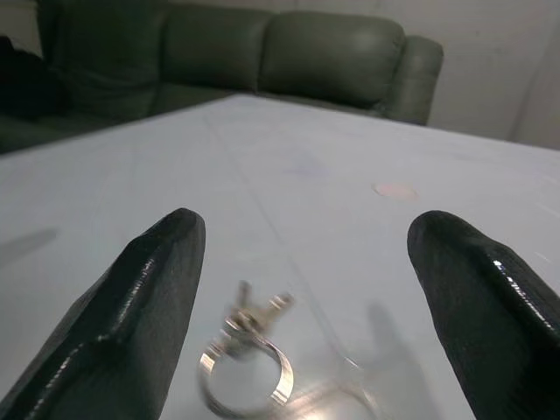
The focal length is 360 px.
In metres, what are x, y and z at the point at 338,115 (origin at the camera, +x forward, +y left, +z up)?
(0.738, -0.127, 0.185)

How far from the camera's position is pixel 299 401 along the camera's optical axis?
0.155 metres

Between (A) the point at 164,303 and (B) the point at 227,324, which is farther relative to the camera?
(B) the point at 227,324

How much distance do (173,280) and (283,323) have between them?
0.427ft

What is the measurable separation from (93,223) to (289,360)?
17.9 centimetres

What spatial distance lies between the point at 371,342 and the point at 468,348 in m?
0.122

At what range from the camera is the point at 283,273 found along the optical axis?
0.231 m

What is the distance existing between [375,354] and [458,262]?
0.404 ft

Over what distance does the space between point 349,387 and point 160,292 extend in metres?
0.130

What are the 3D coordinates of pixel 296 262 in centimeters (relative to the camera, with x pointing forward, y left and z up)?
(24.4, -1.3, -3.9)

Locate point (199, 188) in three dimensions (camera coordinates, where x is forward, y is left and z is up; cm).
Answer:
(33.9, 7.3, 1.6)

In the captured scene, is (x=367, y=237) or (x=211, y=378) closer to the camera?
(x=211, y=378)

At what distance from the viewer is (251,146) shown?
481 mm

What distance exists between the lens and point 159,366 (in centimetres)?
6.7

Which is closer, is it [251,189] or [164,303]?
[164,303]

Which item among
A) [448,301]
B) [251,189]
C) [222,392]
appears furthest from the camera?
[251,189]

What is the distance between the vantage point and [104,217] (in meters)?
0.272

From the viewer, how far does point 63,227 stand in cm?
25.4

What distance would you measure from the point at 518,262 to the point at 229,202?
265mm

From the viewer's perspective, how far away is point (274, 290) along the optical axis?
8.48 inches

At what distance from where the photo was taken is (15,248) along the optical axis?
22.7cm

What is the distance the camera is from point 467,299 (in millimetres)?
73

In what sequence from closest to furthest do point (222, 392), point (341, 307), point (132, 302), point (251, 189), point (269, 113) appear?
point (132, 302), point (222, 392), point (341, 307), point (251, 189), point (269, 113)
